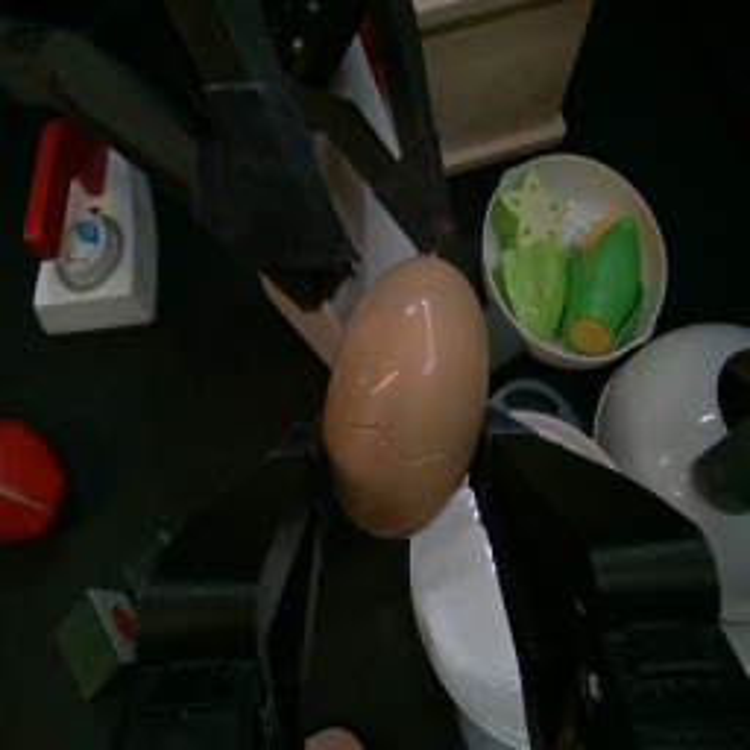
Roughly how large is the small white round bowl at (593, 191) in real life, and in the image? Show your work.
Physical size ≈ 11.0 cm
Edge pixels: (484, 260), (666, 260)
Size in pixels = 666 - 484 = 182 px
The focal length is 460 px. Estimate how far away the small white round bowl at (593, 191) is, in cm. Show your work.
Distance from the camera = focal length * physical size / size in pixels = 460 * 11.0 / 182 = 27.8 cm
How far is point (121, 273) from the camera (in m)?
0.299
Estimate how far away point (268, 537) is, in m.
0.081
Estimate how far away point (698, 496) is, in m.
0.215
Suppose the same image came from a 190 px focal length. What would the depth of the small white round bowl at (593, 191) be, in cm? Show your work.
Distance from the camera = focal length * physical size / size in pixels = 190 * 11.0 / 182 = 11.5 cm
